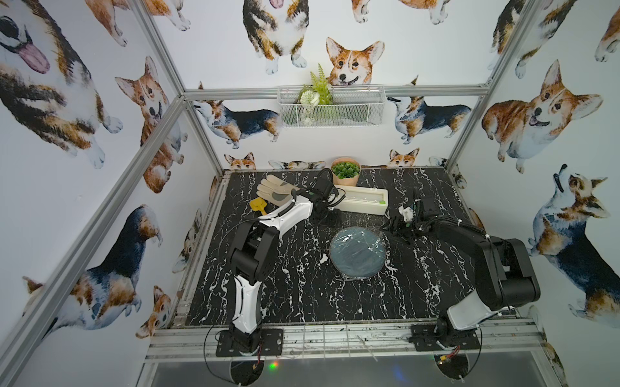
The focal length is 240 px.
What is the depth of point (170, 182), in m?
0.84
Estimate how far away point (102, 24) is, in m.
0.61
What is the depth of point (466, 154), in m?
1.16
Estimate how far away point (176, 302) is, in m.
0.88
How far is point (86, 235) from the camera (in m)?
0.53
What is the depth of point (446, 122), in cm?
108.7
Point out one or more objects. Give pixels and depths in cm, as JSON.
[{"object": "yellow toy shovel", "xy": [258, 204], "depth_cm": 108.9}, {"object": "aluminium front rail frame", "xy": [503, 339], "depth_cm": 76.7}, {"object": "green fern with white flower", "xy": [317, 92], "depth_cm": 83.4}]
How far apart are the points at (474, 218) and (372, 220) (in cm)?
47.7
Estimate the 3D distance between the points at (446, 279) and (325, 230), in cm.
48.9
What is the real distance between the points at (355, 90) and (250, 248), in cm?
69.8
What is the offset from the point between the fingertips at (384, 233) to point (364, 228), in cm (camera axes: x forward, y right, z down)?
4.5, -7.1, -0.9
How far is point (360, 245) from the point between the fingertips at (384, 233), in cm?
10.7
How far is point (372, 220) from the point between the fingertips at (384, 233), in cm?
11.8
